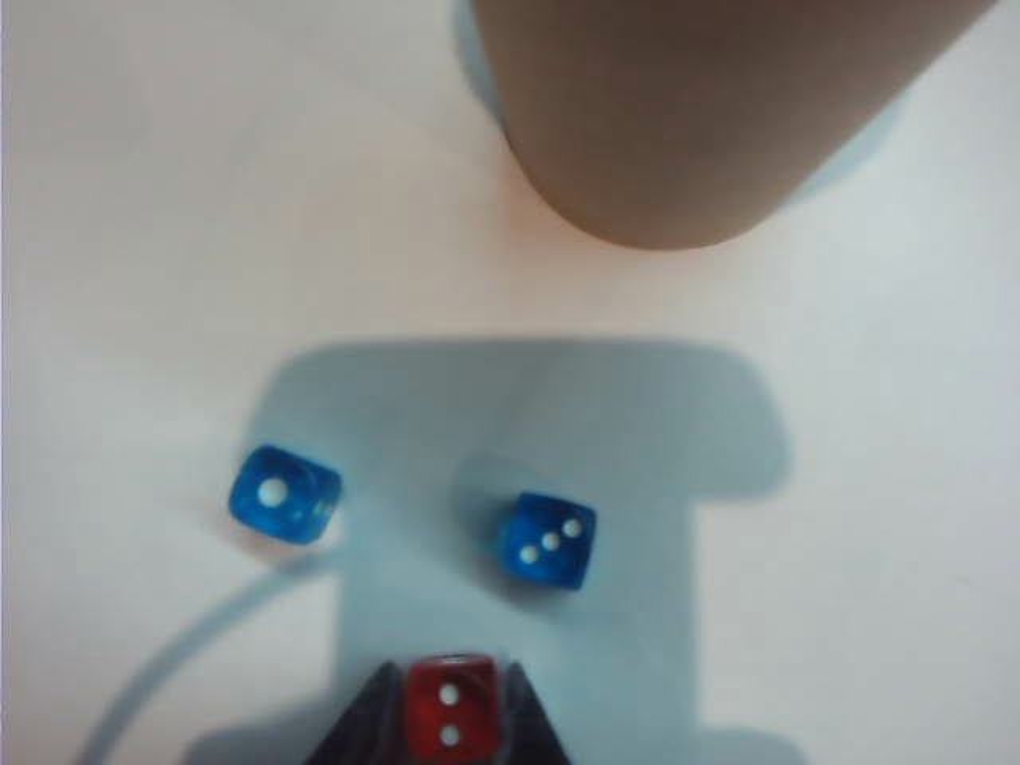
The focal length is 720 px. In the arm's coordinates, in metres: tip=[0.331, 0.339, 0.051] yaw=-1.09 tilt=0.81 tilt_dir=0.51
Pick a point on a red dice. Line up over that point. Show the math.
Red dice: pixel (451, 694)
Where the gripper would land: (455, 658)
Gap right in the image ≈ 0.000 m
Gap up in the image ≈ -0.004 m
Image right, in the arm's axes = (cos(yaw), sin(yaw)) = (cos(-1.09), sin(-1.09)) = (0.462, -0.887)
Image up, in the arm's axes = (-sin(yaw), cos(yaw)) = (0.887, 0.462)
Move = gap right × image right + gap up × image up = 0.000 × (0.462, -0.887) + (-0.004) × (0.887, 0.462) = (-0.004, -0.002) m
New position = tip + move = (0.331, 0.339) + (-0.004, -0.002) = (0.327, 0.337) m
Distance to move = √((-0.004)² + (-0.002)²) = 0.004 m
Lined up already (within 0.02 m)? 0.004 < 0.02, so yes
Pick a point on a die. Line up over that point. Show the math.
Die: pixel (284, 494)
Where the gripper would land: (455, 658)
Gap right in the image ≈ -0.024 m
Gap up in the image ≈ 0.021 m
Image right, in the arm's axes = (cos(yaw), sin(yaw)) = (cos(-1.09), sin(-1.09)) = (0.462, -0.887)
Image up, in the arm's axes = (-sin(yaw), cos(yaw)) = (0.887, 0.462)
Move = gap right × image right + gap up × image up = -0.024 × (0.462, -0.887) + 0.021 × (0.887, 0.462) = (0.008, 0.031) m
New position = tip + move = (0.331, 0.339) + (0.008, 0.031) = (0.339, 0.370) m
Distance to move = √(0.008² + 0.031²) = 0.032 m
Lined up already (within 0.02 m)? 0.032 ≥ 0.02, so no
